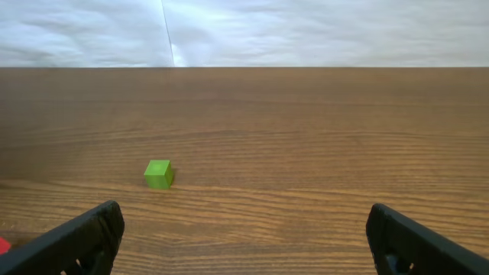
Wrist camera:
Input: distance gripper fingertips→the small green plastic cube at [158, 174]?
Output: ~241 mm
